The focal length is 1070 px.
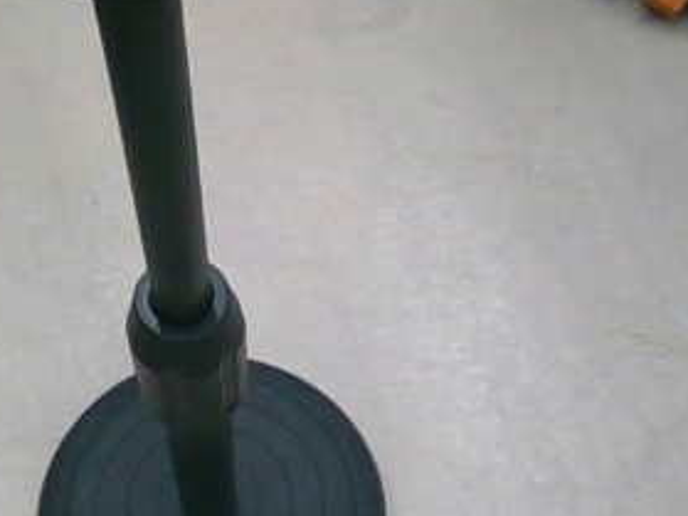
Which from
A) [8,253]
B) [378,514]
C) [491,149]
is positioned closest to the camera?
[378,514]

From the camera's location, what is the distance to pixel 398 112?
0.42m

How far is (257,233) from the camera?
39.2cm

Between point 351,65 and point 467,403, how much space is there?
0.15 m

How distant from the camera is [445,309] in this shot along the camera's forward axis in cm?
38.1

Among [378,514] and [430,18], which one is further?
[430,18]

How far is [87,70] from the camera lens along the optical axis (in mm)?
425

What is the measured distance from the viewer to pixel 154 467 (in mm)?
329

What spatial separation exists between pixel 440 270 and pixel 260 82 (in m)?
0.11

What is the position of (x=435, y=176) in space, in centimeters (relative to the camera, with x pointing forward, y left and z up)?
(41.0, -3.3, 2.9)

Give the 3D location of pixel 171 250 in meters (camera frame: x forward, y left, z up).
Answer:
(0.184, 0.030, 0.001)

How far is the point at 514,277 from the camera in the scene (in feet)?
1.28

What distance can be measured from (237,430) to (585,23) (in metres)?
0.23

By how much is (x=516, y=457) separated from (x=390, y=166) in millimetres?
122

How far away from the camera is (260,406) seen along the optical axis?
13.56 inches

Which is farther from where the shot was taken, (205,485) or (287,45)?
(287,45)

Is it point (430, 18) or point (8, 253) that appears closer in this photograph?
point (8, 253)

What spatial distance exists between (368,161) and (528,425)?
0.386 feet

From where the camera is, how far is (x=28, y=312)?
36.9cm

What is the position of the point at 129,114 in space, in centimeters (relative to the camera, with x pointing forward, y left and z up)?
(15.2, 3.0, 2.0)

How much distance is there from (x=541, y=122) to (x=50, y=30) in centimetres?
19.7

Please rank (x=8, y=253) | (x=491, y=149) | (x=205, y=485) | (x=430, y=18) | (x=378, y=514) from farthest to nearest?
(x=430, y=18)
(x=491, y=149)
(x=8, y=253)
(x=378, y=514)
(x=205, y=485)

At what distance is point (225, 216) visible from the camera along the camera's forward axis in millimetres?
395
